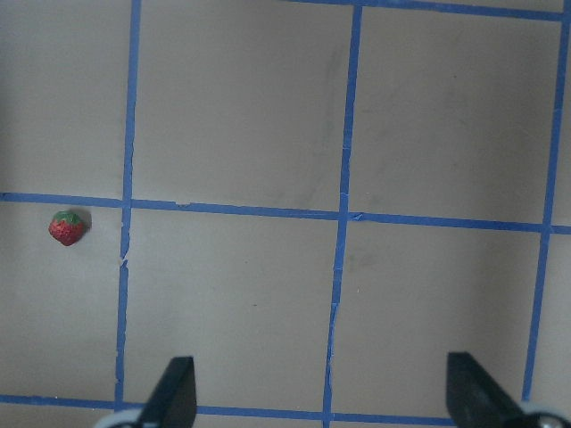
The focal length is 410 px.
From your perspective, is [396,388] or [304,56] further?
[396,388]

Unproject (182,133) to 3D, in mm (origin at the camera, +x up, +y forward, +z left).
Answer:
(89, 447, 112)

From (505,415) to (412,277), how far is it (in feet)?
1.198

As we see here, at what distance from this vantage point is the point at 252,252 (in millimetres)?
458

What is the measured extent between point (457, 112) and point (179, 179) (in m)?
0.311

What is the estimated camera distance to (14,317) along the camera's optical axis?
1.501ft

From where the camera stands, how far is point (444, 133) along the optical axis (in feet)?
1.485

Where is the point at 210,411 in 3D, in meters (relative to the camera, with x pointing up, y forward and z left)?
(-0.223, 0.471, 0.087)

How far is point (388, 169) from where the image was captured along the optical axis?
17.88 inches

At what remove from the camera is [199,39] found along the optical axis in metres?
0.440

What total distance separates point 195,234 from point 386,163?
8.79 inches

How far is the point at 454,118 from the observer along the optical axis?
0.452m

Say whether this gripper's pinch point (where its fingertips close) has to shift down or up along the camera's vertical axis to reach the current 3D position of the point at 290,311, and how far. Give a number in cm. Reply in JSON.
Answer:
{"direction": "down", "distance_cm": 5.0}

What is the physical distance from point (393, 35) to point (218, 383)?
1.410 feet

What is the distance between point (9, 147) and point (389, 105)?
413mm

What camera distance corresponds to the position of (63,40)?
0.438 m

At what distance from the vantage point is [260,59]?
44.3cm

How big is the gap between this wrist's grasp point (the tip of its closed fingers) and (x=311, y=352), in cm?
32.3

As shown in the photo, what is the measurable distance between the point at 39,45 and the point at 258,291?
1.156 ft

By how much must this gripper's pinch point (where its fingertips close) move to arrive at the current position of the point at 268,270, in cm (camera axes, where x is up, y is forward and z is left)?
(-0.3, 29.9, 3.3)

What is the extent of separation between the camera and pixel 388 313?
46.7 centimetres

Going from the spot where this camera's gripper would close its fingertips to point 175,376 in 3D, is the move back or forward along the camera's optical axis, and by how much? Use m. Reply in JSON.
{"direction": "back", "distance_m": 0.031}

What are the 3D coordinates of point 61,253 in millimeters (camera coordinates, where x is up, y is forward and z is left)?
(-42, 453, 247)
